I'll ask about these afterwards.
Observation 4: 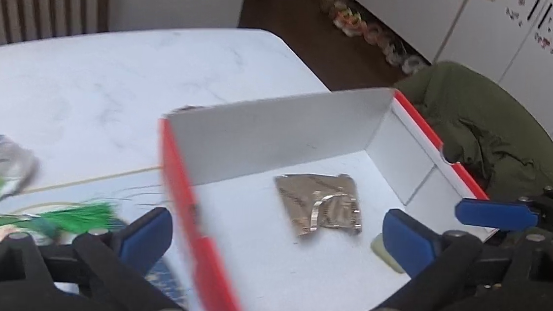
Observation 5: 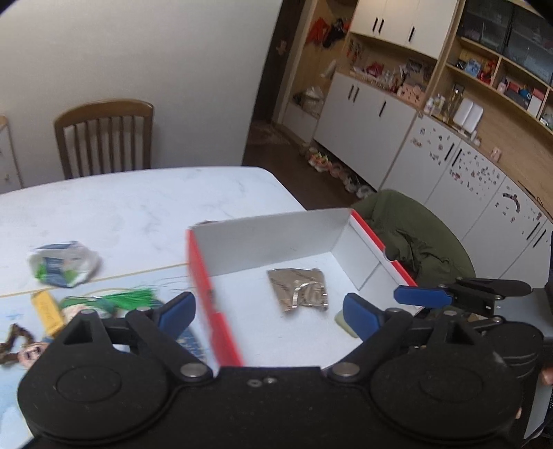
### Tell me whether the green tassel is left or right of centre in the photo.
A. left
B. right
A. left

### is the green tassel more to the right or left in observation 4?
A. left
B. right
A. left

